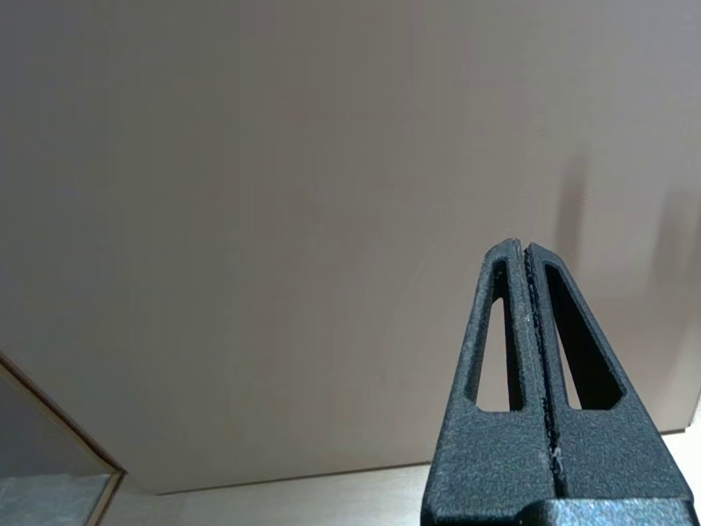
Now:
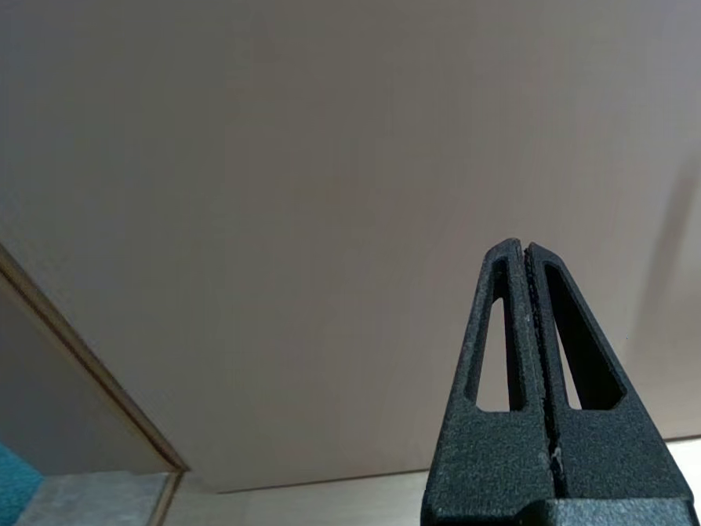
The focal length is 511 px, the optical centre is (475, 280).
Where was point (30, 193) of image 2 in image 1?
out of view
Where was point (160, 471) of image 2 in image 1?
[100, 473]
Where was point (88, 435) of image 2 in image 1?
[24, 439]
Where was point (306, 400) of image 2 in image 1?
[228, 403]
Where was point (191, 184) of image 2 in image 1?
[80, 195]
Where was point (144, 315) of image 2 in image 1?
[54, 321]
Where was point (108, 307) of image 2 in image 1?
[16, 314]
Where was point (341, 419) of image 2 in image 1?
[266, 422]
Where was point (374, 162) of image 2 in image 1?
[256, 171]
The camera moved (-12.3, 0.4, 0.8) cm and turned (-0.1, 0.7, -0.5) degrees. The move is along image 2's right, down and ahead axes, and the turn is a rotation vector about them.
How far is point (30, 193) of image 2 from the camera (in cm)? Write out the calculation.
In image 1: out of view, so can't triangulate
Depth ≈ 47.6 cm
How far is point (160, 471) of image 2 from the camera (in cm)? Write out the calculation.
In image 1: (100, 473)
Lens distortion: small
Without the rotation = (100, 473) rotated by (0.1, -0.7, 0.5) degrees = (89, 470)
Shift in x = 89 − 160 = -71 px
Pixels from centre = 89 − 475 = -386 px
Depth = (focal length × move right − pixels from centre × move ahead) / shift = (511 × (-12.3) − (-386) × 0.8) / (-71) = (-6285.3 − (-308.8)) / (-71) = -5976.5 / (-71) = 84.2 cm
